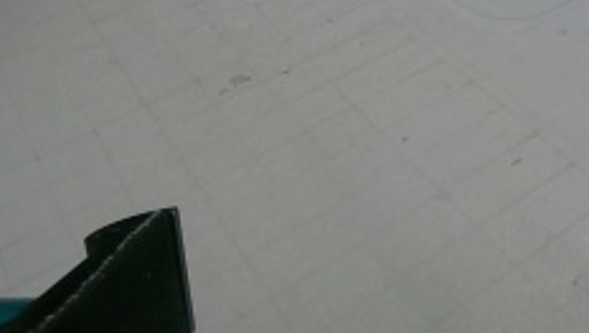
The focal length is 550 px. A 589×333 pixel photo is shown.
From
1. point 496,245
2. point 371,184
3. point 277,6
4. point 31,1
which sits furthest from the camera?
point 31,1

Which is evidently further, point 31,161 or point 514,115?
point 31,161

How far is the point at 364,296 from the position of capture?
176mm

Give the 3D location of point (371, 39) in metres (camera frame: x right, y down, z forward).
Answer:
(0.037, -0.060, 0.262)

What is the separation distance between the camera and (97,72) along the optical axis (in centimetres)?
28.1

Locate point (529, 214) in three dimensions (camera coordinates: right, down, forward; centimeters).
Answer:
(8.2, 1.7, 18.3)

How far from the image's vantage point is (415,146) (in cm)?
21.4

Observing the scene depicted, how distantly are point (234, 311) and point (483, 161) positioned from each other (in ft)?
0.345

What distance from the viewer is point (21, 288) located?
0.206 meters

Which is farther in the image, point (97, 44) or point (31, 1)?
point (31, 1)

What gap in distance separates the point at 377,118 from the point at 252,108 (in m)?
0.055

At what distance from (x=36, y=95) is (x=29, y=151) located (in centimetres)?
3.7

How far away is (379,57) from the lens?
0.253 metres

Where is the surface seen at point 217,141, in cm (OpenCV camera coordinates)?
(-3.0, -1.0, 23.6)

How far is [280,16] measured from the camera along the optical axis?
0.287 m

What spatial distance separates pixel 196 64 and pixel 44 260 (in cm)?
11.0

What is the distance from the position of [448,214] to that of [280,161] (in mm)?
70

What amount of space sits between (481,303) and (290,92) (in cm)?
12.6

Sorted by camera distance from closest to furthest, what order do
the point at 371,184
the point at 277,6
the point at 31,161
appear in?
the point at 371,184 → the point at 31,161 → the point at 277,6

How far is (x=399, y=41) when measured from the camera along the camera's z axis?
0.258 metres

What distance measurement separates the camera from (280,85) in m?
0.252

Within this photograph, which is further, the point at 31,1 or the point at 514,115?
the point at 31,1

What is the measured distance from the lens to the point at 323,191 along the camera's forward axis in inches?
8.18
